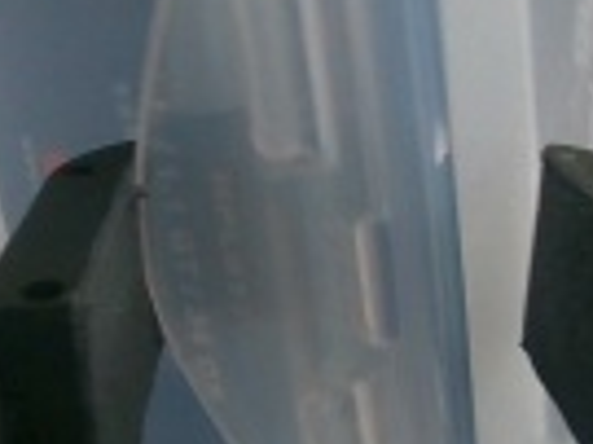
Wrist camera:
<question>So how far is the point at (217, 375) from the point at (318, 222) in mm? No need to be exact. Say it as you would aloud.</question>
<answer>twenty-nine millimetres</answer>
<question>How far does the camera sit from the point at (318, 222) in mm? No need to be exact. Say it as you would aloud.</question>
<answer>one hundred six millimetres</answer>
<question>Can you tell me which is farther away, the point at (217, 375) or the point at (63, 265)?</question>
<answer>the point at (217, 375)</answer>
